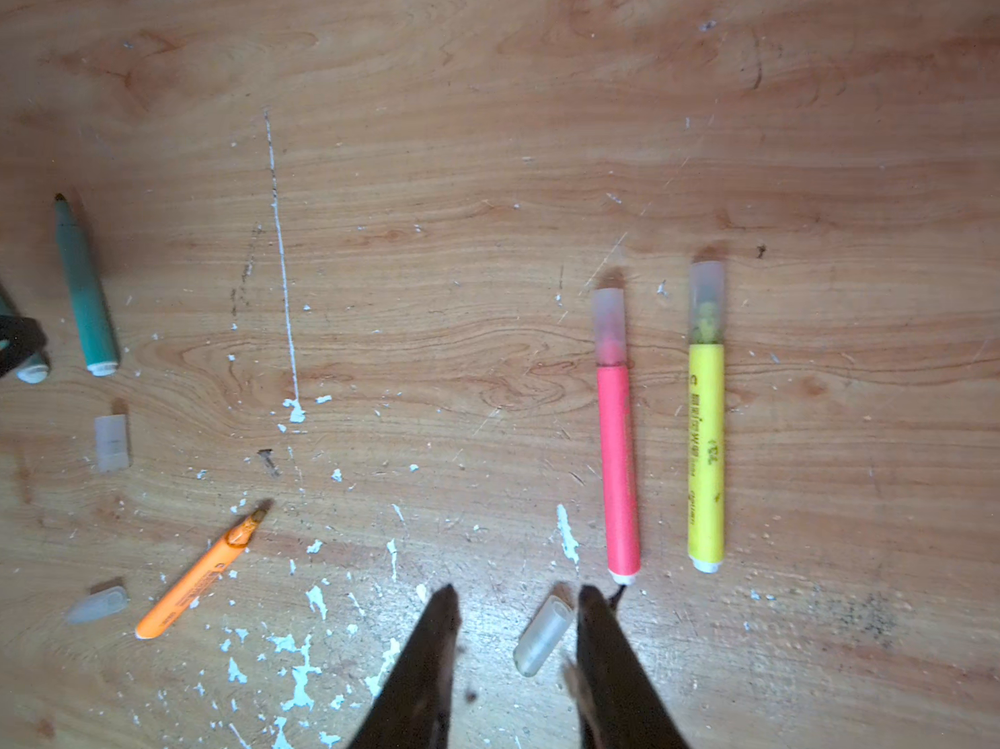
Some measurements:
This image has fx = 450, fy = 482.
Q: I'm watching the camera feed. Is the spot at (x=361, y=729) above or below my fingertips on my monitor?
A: below
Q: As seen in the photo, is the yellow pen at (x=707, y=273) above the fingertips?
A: yes
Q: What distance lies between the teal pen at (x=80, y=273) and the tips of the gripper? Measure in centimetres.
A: approximately 37.8 cm
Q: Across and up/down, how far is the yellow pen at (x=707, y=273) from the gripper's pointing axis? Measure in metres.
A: 0.091 m right; 0.025 m up
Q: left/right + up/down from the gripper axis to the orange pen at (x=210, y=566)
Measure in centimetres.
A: 18.5 cm left; 14.7 cm down
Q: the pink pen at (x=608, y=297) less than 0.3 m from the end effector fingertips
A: yes
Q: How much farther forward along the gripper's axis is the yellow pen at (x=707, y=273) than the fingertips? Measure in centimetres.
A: approximately 13.9 cm
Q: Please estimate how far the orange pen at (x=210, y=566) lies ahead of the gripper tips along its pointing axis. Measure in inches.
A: approximately 5.2 in
